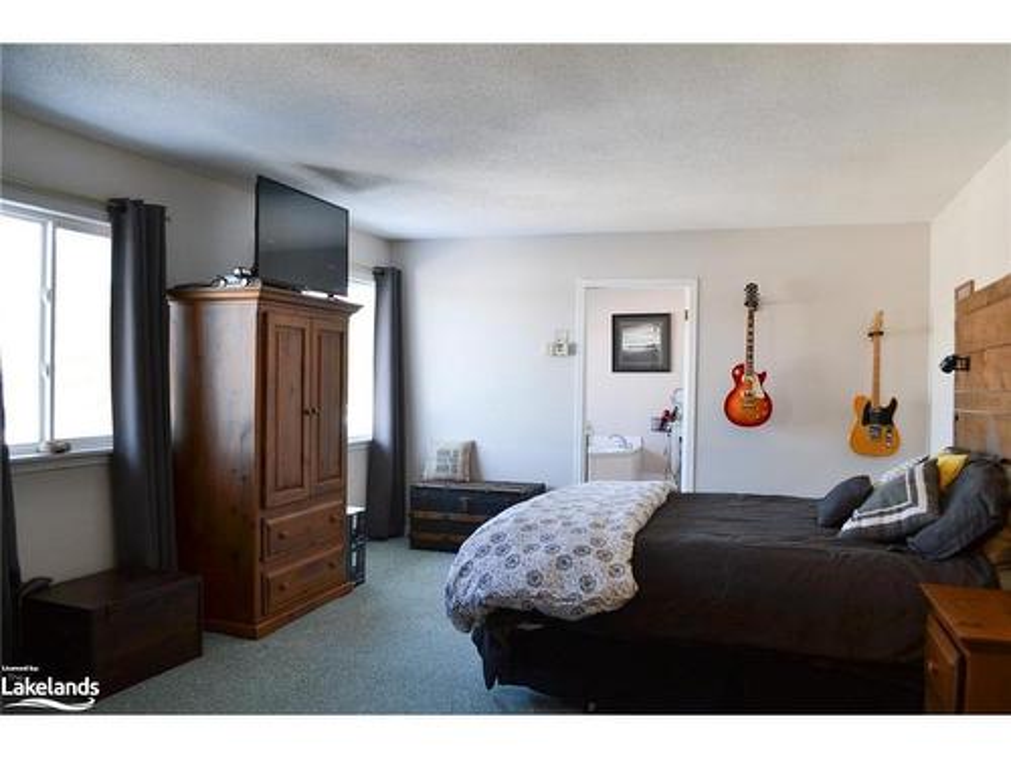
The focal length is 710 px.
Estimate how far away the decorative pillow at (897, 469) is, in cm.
283.0
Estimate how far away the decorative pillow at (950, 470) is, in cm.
267.8
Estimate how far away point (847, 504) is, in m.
2.938
